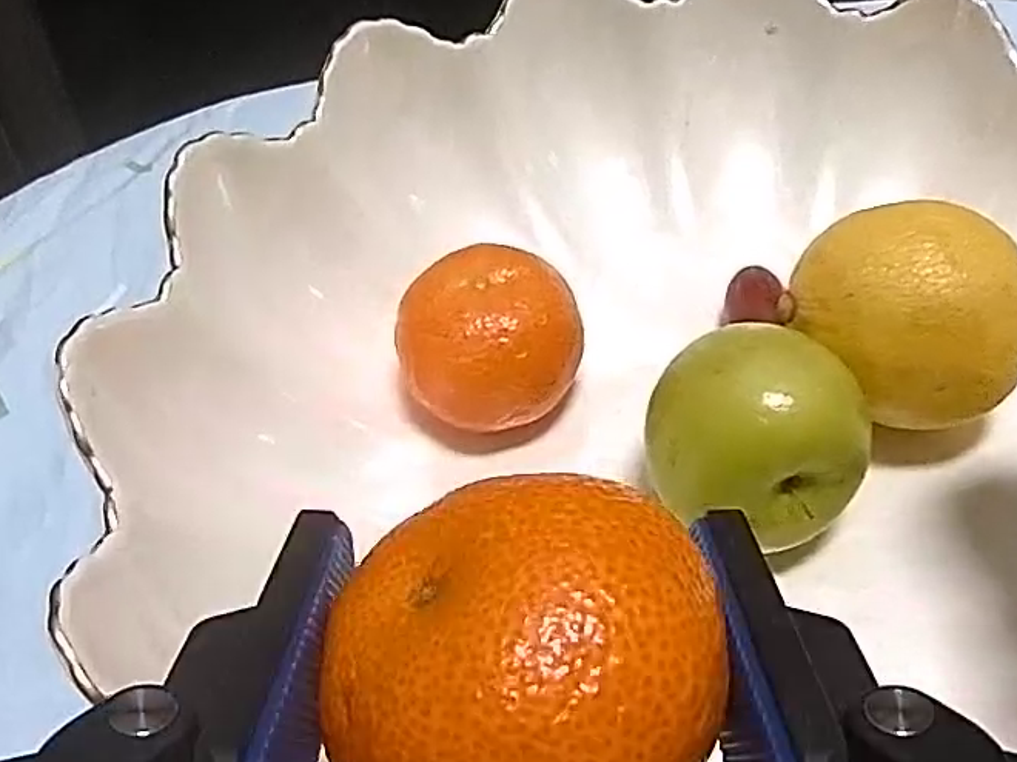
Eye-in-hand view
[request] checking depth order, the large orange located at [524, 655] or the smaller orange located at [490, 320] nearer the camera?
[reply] The large orange is nearer.
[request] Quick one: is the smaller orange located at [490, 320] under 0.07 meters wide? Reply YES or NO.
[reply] YES
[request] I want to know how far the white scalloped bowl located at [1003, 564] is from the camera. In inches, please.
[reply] 7.6 inches or so.
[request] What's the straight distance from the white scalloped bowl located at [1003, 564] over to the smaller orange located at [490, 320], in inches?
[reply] Roughly 5.3 inches.
